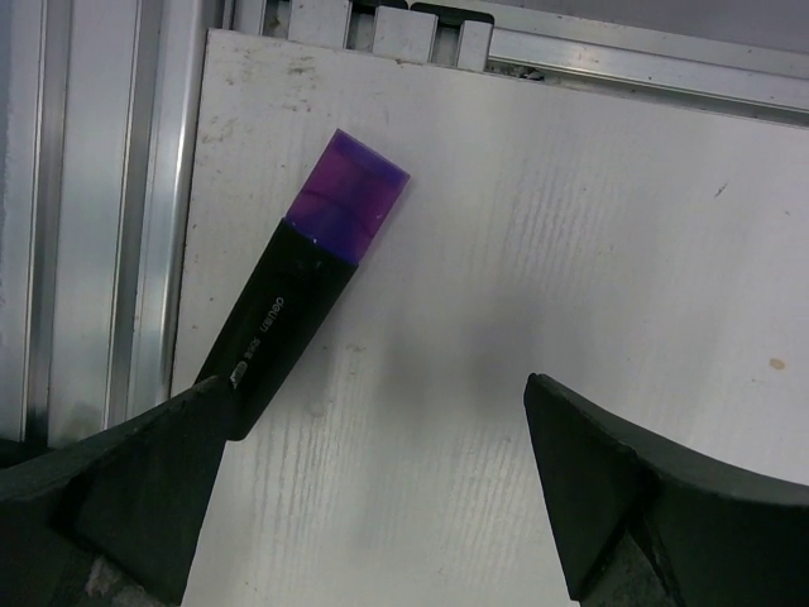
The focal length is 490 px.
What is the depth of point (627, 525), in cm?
8.7
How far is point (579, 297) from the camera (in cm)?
15.8
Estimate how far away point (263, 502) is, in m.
0.174
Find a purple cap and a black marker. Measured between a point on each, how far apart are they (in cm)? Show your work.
Purple cap: at (349, 192), depth ~ 14.4 cm
Black marker: at (316, 249), depth ~ 14.5 cm
Difference in the image plane ~ 1.9 cm
Depth difference = 14.5 - 14.4 = 0.1 cm
Straight-line distance = sqrt(difference in the image plane**2 + depth difference**2) = sqrt(1.9**2 + 0.1**2) = 1.9 cm
